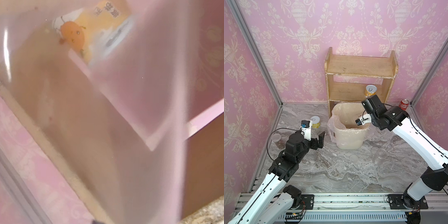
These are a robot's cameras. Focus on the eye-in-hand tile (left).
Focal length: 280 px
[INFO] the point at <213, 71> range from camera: 45.7 centimetres
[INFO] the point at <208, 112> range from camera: 47.8 centimetres
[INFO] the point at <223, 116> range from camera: 41.6 centimetres
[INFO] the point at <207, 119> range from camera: 48.3 centimetres
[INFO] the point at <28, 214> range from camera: 22.8 centimetres
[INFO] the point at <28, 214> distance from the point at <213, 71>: 33.3 centimetres
